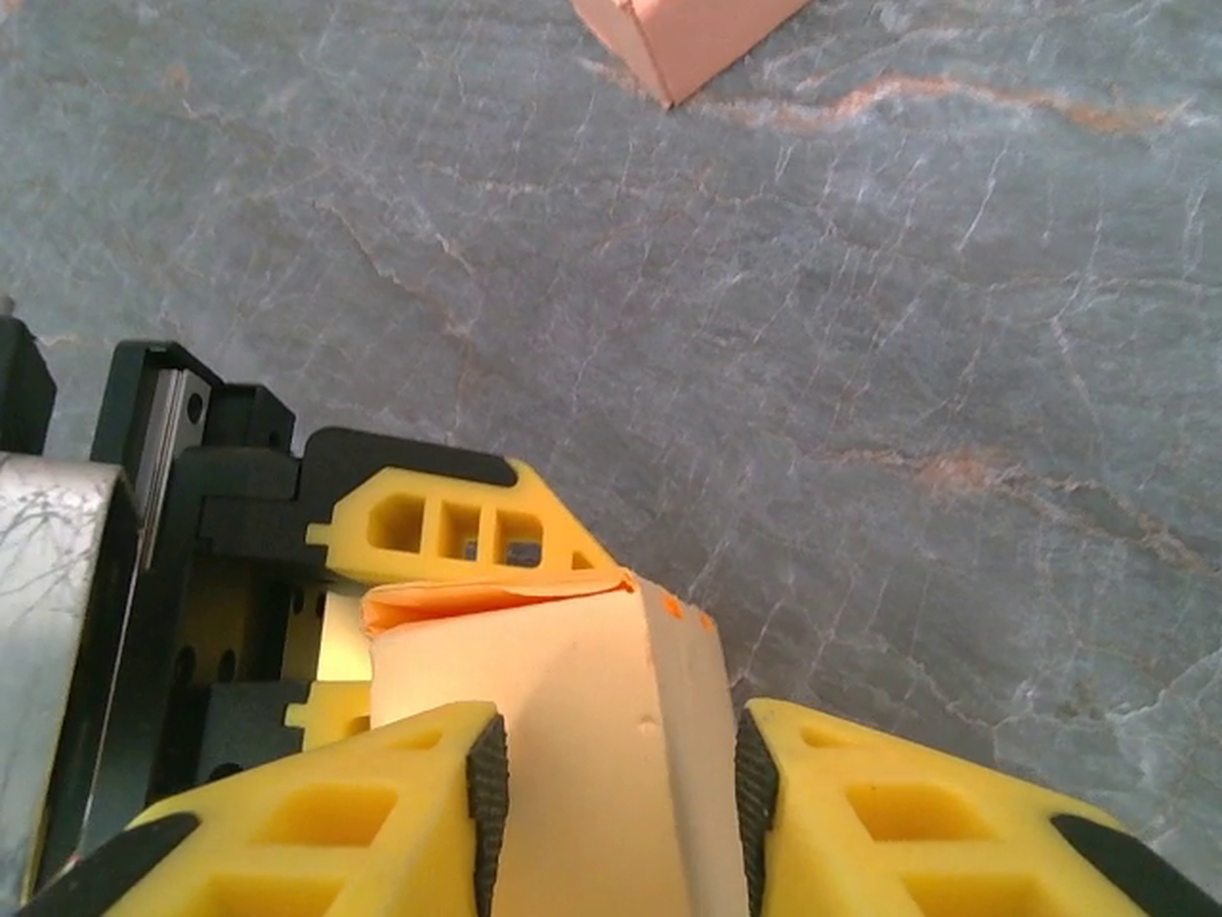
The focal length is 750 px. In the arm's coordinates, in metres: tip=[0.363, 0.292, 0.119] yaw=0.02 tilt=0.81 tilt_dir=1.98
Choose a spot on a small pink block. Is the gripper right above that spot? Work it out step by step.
Small pink block: at (676, 42)
Going straight down, the gripper lands at: (657, 726)
Gap right in the image ≈ -0.012 m (measured parallel to the ground, though from here the point appears right of the landing spot)
Gap up in the image ≈ 0.182 m
Image right, in the arm's axes = (cos(yaw), sin(yaw)) = (cos(0.02), sin(0.02)) = (1.000, 0.020)
Image up, in the arm's axes = (-sin(yaw), cos(yaw)) = (-0.020, 1.000)
Move = gap right · image right + gap up · image up = -0.012 · (1.000, 0.020) + 0.182 · (-0.020, 1.000) = (-0.016, 0.182) m
Target = tip + move = (0.363, 0.292) + (-0.016, 0.182) = (0.347, 0.474) m
Distance to move = √((-0.016)² + 0.182²) = 0.183 m
Lined up (within 0.02 m)? 0.183 ≥ 0.02, so no
